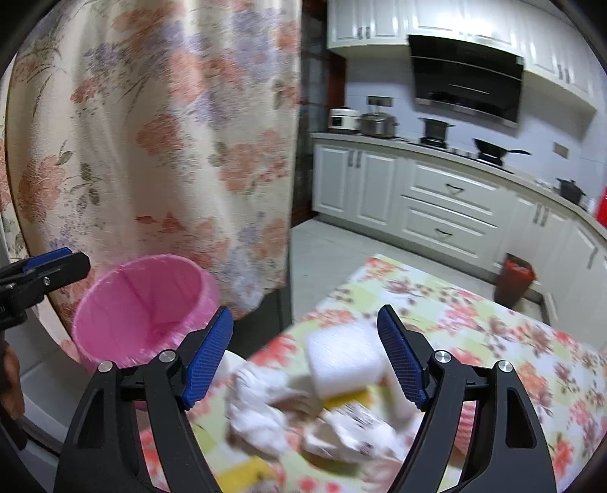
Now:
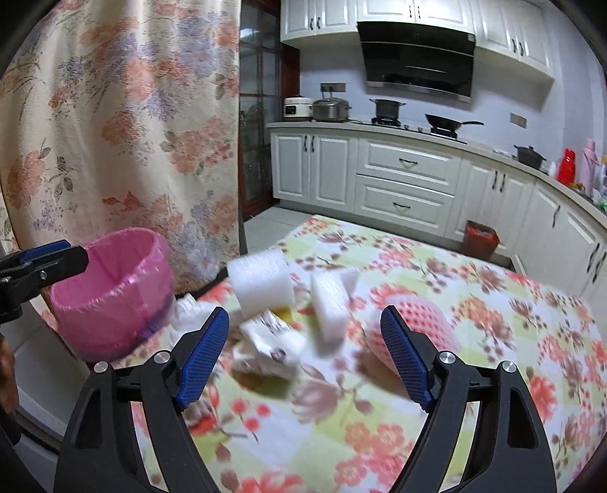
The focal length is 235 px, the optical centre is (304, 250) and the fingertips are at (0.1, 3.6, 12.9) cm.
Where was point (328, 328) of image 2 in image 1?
[403, 405]
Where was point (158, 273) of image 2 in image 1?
[205, 315]
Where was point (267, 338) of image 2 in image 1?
[354, 432]
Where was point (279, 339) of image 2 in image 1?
[367, 433]
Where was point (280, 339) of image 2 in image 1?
[368, 433]
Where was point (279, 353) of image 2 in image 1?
[366, 447]
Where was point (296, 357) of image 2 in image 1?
[381, 447]
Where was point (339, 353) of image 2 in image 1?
[410, 429]
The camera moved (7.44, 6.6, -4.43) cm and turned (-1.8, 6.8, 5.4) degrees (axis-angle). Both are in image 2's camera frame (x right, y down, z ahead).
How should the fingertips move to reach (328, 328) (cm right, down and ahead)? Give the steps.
In image 1: (403, 405)
Lens distortion: too large to triangulate
Depth: about 24.5 cm
Right of the camera: about 2.6 cm
Down from the camera: about 8.4 cm
From the fingertips = (right, down, depth) - fingertips = (2.6, 8.4, 24.5) - (0.1, 3.6, 12.9) = (2.5, 4.8, 11.6) cm
Between the fingers? no
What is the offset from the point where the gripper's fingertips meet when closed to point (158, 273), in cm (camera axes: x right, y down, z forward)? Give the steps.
In image 1: (205, 315)
Lens distortion: too large to triangulate
Depth: about 28.6 cm
Right of the camera: about -20.9 cm
Down from the camera: about 3.3 cm
From the fingertips = (right, down, depth) - fingertips = (-20.9, 3.3, 28.6) - (0.1, 3.6, 12.9) = (-21.0, -0.3, 15.7) cm
Between the fingers? no
